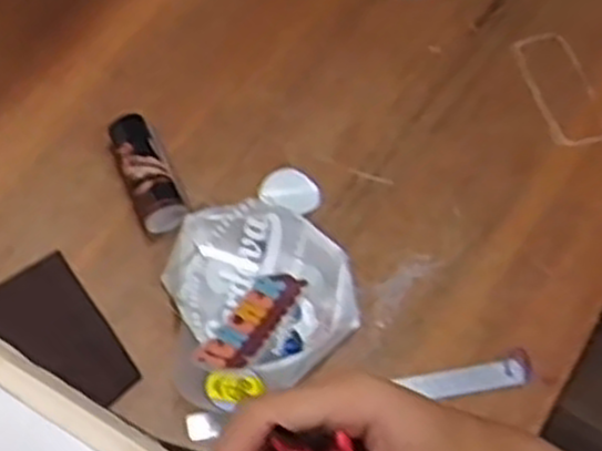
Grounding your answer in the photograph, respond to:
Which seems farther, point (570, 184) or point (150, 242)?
point (570, 184)

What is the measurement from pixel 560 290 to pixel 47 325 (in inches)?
21.05

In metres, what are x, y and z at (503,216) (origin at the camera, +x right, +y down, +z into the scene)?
(0.213, -0.006, 0.998)

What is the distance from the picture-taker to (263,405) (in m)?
0.336

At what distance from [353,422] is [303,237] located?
58.5 cm

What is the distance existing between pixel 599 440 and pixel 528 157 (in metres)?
0.854

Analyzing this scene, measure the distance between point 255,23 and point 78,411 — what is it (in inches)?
22.48

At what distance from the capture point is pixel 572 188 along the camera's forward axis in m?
1.051

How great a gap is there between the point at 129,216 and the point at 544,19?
2.101 ft

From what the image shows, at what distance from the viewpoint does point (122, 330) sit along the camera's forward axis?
87.9 centimetres

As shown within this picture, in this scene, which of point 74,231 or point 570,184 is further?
point 570,184

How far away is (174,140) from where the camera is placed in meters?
0.983

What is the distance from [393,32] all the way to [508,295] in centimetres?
35.1

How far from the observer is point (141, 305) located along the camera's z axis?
894 mm

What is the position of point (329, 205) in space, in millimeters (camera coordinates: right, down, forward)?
(28, -20, 981)

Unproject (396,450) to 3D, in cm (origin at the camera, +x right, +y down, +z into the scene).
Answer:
(3.7, 8.8, 34.2)

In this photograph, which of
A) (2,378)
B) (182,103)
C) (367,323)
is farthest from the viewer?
(182,103)

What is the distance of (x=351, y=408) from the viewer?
340 mm

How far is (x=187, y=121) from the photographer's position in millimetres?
994

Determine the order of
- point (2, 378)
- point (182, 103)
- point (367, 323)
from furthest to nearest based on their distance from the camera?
1. point (182, 103)
2. point (367, 323)
3. point (2, 378)

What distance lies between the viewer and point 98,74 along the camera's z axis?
1034 mm

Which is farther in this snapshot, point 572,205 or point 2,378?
point 572,205

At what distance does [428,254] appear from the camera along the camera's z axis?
0.961 meters
